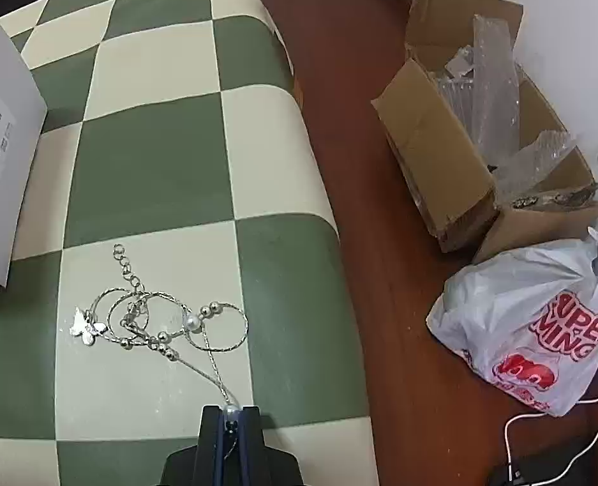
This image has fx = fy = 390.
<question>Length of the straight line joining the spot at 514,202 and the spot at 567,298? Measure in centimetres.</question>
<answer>It's about 18.3 centimetres.</answer>
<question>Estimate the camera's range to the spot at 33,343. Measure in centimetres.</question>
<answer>Maybe 12.8 centimetres.</answer>
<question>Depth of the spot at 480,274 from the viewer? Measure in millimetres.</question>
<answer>Approximately 537 millimetres.</answer>
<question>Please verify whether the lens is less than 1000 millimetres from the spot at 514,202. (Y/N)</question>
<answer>Y</answer>
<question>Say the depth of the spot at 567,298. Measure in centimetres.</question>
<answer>Somewhere near 41.4 centimetres.</answer>
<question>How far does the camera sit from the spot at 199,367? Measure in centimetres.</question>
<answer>It's about 12.8 centimetres away.</answer>
